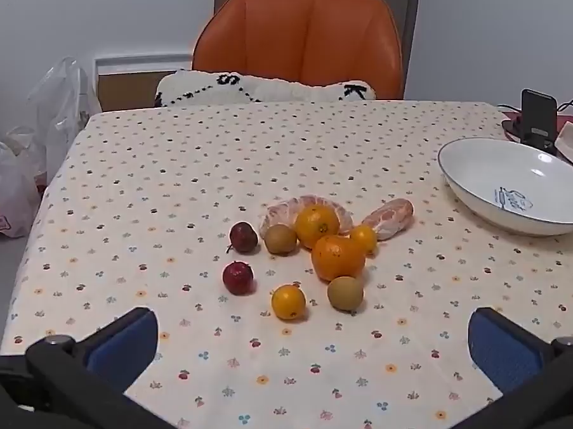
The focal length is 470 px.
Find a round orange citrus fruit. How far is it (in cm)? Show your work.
Pixel: (318, 220)
Edge pixels: (296, 234), (336, 212)
Apparent span = sqrt((336 - 296)^2 + (234 - 212)^2) = 46 px
True span: about 3.9 cm
Depth = focal length * true span / apparent span = 470 * 3.9 / 46 = 39.8 cm
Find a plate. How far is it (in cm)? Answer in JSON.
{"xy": [515, 186], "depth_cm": 55.9}
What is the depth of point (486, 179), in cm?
56.4
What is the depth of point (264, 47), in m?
1.057
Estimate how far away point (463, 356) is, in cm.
32.6
